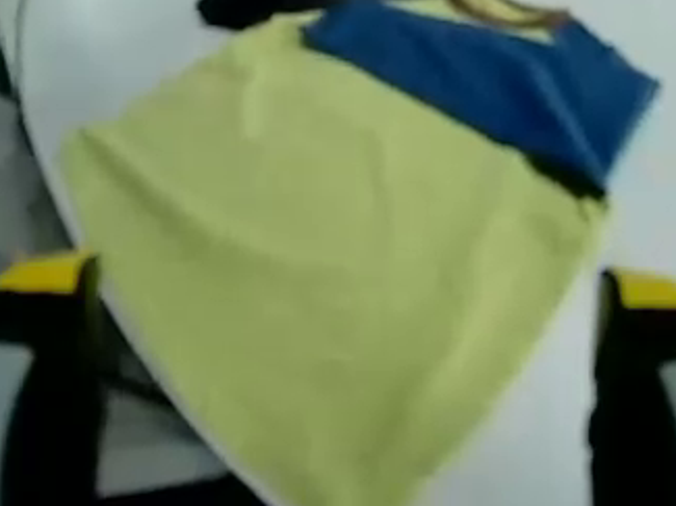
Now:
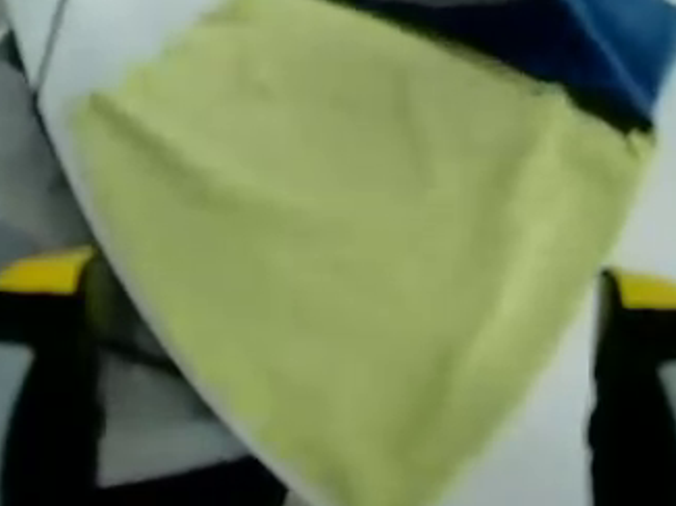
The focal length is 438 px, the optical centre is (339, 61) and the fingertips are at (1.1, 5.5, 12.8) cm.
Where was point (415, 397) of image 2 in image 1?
[378, 424]
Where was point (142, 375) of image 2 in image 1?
[129, 401]
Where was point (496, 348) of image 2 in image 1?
[453, 384]
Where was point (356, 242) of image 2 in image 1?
[326, 284]
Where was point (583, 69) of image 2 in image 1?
[542, 135]
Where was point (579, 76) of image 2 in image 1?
[538, 141]
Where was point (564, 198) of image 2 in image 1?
[519, 256]
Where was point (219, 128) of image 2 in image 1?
[203, 170]
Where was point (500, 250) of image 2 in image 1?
[459, 297]
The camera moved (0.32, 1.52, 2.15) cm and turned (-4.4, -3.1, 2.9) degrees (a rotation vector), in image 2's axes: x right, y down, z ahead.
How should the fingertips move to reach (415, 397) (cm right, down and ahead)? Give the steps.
Same point in image 1: (378, 424)
Lens distortion: too large to triangulate
Depth ≈ 14.0 cm
Right of the camera ≈ 3.1 cm
Down from the camera ≈ 13.9 cm
Offset = (right, down, depth) - fingertips = (3.1, 13.9, 14.0) - (1.1, 5.5, 12.8) = (2.0, 8.4, 1.2) cm
Would the fingertips close on that exact spot? no
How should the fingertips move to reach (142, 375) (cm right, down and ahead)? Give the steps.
Same point in image 1: (129, 401)
Lens distortion: too large to triangulate
Depth ≈ 15.1 cm
Right of the camera ≈ -9.3 cm
Down from the camera ≈ 14.8 cm
Offset = (right, down, depth) - fingertips = (-9.3, 14.8, 15.1) - (1.1, 5.5, 12.8) = (-10.4, 9.3, 2.3) cm
Would the fingertips close on that exact spot? no
